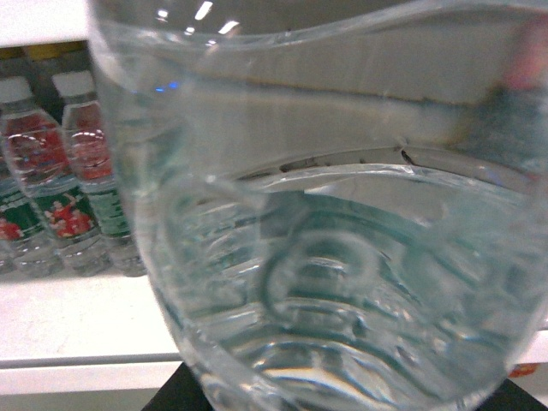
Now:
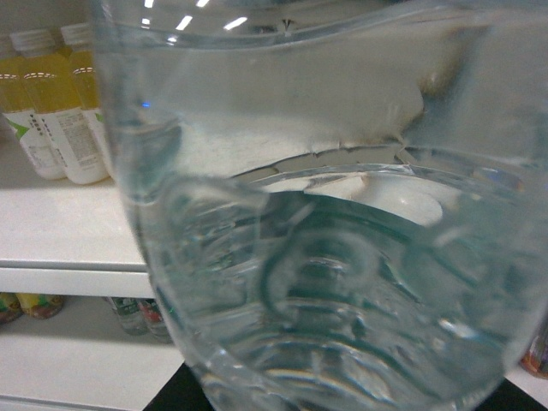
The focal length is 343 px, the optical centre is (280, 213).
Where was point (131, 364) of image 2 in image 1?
out of view
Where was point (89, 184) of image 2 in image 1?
out of view
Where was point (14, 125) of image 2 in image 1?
out of view
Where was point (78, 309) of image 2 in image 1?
out of view
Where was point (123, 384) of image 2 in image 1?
out of view
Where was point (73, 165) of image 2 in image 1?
out of view
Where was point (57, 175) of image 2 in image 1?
out of view
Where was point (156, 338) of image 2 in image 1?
[26, 270]
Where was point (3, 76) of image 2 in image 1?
out of view
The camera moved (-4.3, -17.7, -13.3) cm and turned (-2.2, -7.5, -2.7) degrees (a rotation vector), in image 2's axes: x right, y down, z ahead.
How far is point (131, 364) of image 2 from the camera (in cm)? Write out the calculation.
Match in image 1: out of view, so can't triangulate
Depth by eye ≈ 56.3 cm
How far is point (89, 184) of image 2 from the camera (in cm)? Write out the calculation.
Match in image 1: out of view, so can't triangulate
Depth by eye ≈ 46.0 cm
